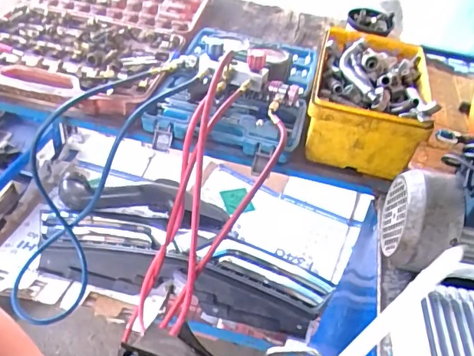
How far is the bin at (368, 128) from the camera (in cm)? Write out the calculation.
Edge pixels: (388, 37), (358, 172)
Actual span: about 25.6 cm
Span in pixels = sqrt((388 - 358)^2 + (172 - 37)^2) = 138 px
Focal length: about 460 px
Depth = focal length * actual span / span in pixels = 460 * 25.6 / 138 = 85.3 cm
